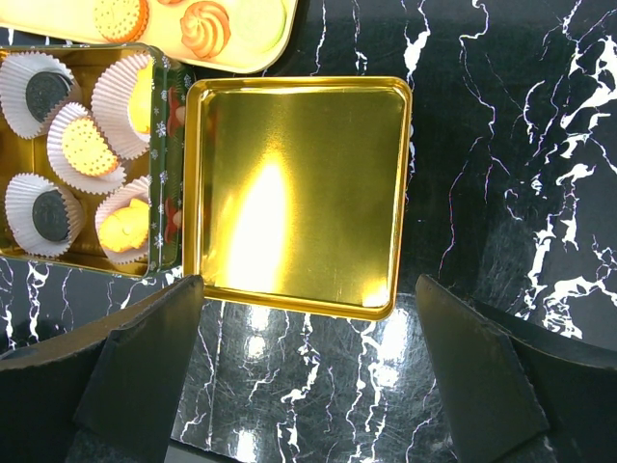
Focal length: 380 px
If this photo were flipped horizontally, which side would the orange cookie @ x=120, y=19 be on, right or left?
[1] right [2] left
1
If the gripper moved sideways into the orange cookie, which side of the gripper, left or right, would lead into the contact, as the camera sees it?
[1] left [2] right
1
